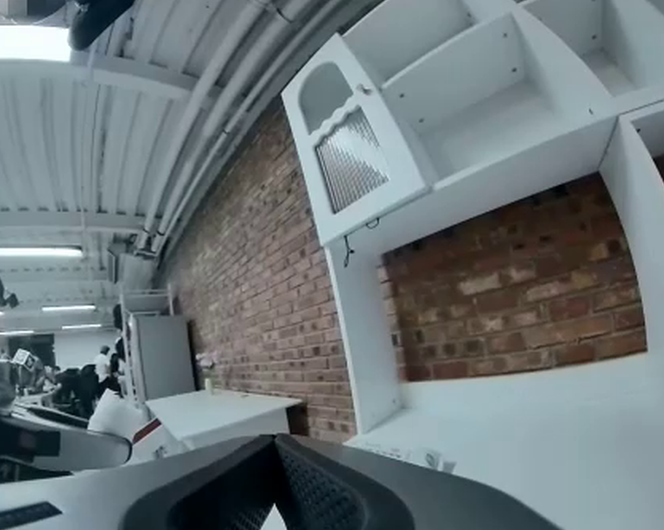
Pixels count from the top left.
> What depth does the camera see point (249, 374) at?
52.1 inches.
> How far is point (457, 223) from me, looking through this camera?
The depth is 28.6 inches.
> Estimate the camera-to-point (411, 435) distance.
Looks like 18.3 inches.
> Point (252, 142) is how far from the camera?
Estimated at 59.4 inches.
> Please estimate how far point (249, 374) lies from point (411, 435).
Estimated: 45.4 inches.
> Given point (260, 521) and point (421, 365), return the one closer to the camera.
Point (260, 521), by the look of it.
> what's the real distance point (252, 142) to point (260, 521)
I get 70.4 inches.
